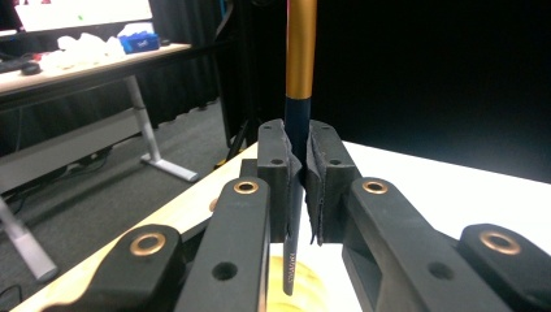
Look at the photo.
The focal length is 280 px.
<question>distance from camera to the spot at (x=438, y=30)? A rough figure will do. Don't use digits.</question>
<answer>Seventy-three centimetres.</answer>
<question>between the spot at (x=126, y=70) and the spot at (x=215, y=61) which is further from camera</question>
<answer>The spot at (x=215, y=61).</answer>
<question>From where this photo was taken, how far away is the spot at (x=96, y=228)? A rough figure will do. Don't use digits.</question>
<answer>One hundred thirty-seven centimetres.</answer>
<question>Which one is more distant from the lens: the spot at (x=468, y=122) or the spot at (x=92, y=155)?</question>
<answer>The spot at (x=92, y=155).</answer>
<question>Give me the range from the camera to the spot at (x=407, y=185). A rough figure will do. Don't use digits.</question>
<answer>Forty-three centimetres.</answer>
